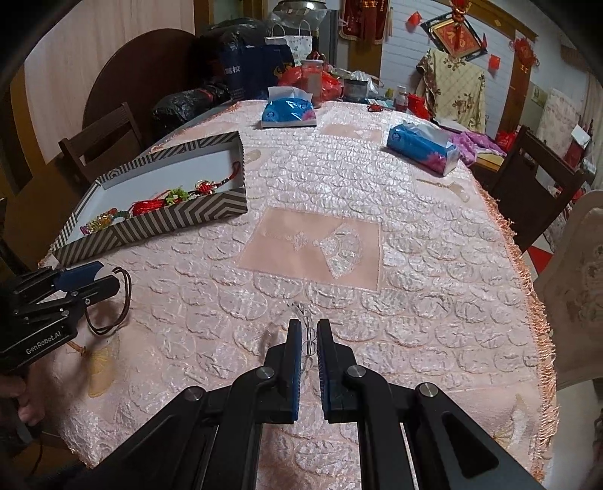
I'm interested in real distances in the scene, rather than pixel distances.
d(the spot at pixel (401,322), the spot at pixel (401,91)): 919 mm.
the spot at pixel (465,338) observed depth: 162 mm.
point-to-point distance the spot at pixel (465,338)–the spot at pixel (292,449): 167 mm.
the spot at pixel (334,430) to the spot at pixel (387,115) straight line: 815 mm.
camera-to-spot at pixel (401,91) distance: 652 mm.
sensor-to-spot at pixel (401,322) distance: 176 mm.
camera range to the spot at pixel (334,430): 125 mm.
